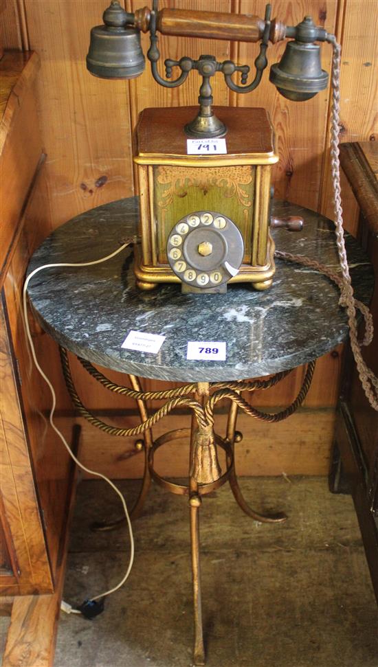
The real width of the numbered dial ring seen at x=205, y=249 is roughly 0.1m.
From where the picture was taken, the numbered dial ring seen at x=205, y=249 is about 1.3m away.
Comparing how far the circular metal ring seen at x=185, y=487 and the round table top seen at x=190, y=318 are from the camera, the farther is the circular metal ring.
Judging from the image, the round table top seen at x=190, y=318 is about 0.4m long.
